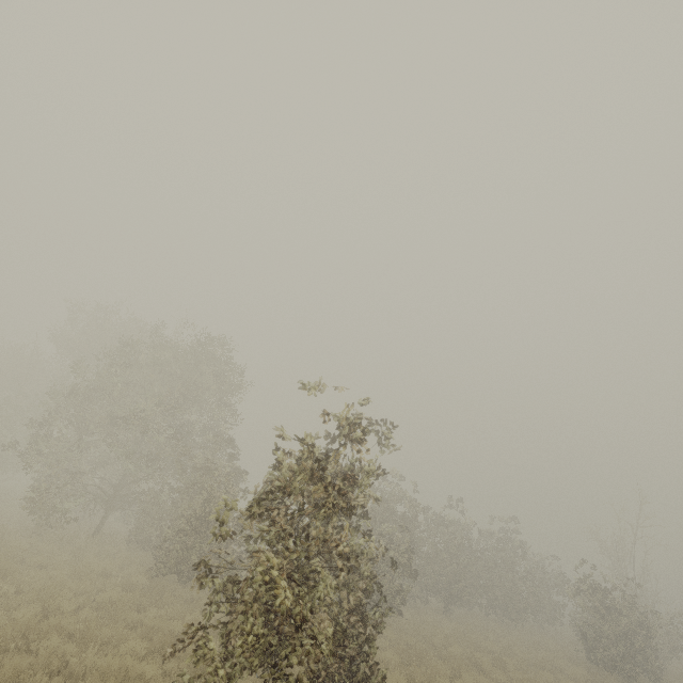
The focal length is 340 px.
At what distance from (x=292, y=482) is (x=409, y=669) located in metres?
11.3

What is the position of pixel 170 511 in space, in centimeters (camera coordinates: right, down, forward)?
(-901, 896, 1797)

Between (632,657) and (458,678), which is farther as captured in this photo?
(632,657)

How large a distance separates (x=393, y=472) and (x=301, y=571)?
17.0m

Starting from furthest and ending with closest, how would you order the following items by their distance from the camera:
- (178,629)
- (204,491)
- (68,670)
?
(204,491) > (178,629) > (68,670)

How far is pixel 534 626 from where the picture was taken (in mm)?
25656

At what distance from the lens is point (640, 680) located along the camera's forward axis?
17062mm

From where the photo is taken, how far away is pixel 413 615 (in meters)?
19.0

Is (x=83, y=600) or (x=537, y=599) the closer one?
(x=83, y=600)

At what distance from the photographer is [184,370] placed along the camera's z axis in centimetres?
2117

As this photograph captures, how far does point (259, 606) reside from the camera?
17.3 ft

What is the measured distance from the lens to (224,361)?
70.7ft

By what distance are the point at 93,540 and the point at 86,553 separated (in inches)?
60.5

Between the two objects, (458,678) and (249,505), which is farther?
(458,678)

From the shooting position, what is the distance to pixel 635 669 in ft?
54.4

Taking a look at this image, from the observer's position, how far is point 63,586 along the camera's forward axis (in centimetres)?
1030

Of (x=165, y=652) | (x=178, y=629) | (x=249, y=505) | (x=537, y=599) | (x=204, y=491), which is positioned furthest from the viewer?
(x=537, y=599)

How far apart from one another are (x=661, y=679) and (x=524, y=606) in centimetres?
674

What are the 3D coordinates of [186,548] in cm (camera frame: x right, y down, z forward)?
(-633, 841, 1391)

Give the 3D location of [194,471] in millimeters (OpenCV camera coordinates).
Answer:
(-7238, 6395, 16844)

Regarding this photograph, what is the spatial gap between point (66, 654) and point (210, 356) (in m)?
14.7

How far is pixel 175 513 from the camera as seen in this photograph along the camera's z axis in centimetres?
1681

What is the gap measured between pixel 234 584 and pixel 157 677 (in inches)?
133
